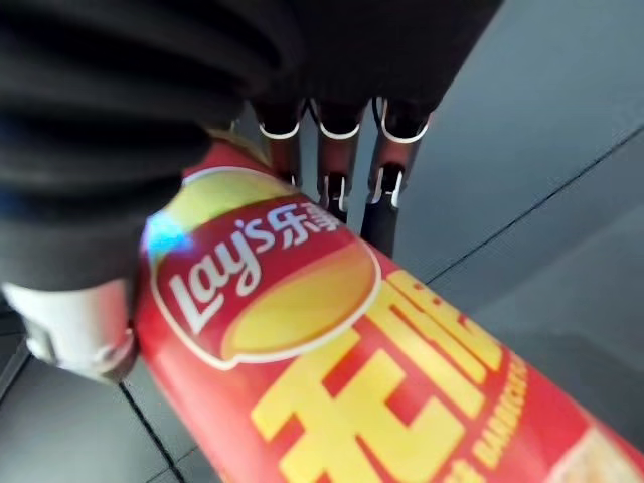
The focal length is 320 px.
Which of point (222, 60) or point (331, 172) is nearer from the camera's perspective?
point (222, 60)

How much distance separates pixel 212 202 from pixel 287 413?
55mm

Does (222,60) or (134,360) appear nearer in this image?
(222,60)

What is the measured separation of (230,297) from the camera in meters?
0.072

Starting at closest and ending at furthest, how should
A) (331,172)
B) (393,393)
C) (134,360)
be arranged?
(393,393), (134,360), (331,172)

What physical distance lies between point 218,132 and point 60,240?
7.0 cm

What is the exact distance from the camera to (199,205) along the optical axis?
0.278ft

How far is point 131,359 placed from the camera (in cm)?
8.3

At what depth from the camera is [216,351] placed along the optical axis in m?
0.069

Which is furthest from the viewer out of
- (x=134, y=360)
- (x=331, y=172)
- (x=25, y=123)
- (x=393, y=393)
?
(x=331, y=172)

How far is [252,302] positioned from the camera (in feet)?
0.233

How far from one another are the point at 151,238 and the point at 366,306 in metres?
0.057

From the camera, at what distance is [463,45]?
64 mm

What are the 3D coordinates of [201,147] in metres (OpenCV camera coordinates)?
(-0.019, -0.020, 0.059)

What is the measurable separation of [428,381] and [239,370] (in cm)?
3.8

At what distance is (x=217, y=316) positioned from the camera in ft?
0.234

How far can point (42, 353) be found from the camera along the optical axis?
71 mm

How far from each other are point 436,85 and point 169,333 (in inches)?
3.38

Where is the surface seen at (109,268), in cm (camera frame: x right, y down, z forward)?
(-3.8, 0.2, 6.1)

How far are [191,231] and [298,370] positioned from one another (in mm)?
44

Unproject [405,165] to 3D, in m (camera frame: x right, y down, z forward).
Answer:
(0.037, -0.034, 0.119)

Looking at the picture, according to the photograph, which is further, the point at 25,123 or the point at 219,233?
the point at 219,233

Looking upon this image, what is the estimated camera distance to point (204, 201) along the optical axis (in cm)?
8.6
